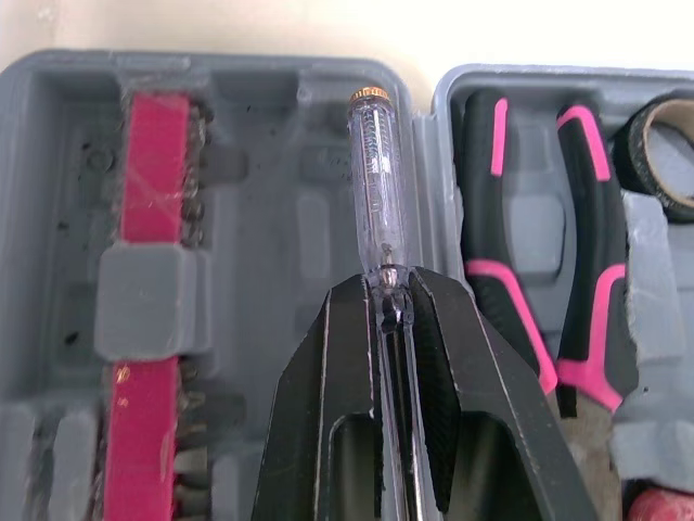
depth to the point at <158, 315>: 12 cm.
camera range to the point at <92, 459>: 11 cm.
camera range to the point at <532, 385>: 6 cm.
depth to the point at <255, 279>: 13 cm.
